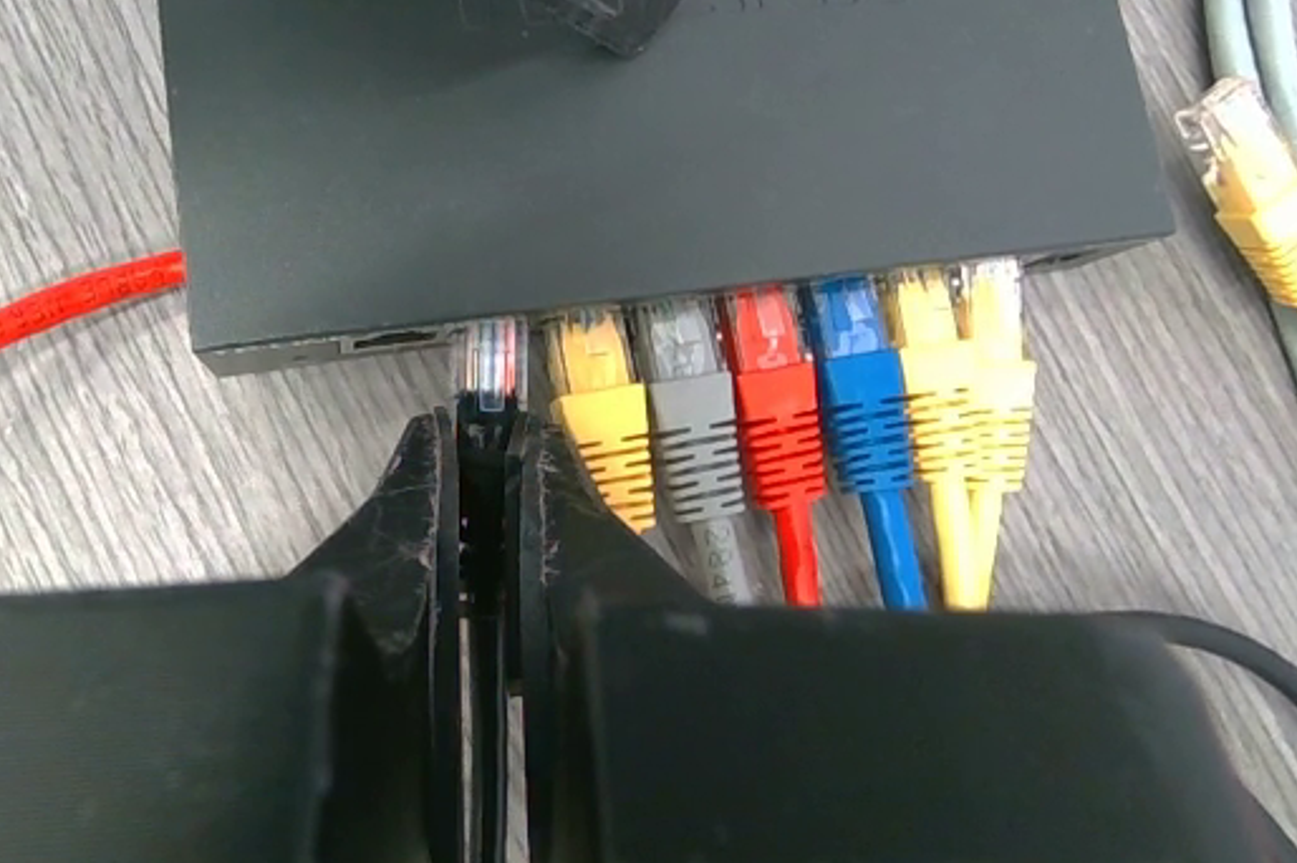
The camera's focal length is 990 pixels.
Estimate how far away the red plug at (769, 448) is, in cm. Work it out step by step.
Physical size ≈ 1.3 cm
Edges: (742, 452), (820, 442)
Size in the image = √((820 − 742)² + (452 − 442)²) = 79 px
Depth = focal length × physical size ÷ size in the image = 990 × 1.3 ÷ 79 = 16.3 cm
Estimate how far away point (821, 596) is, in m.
0.159
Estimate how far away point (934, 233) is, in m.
0.155
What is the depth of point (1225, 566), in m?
0.184
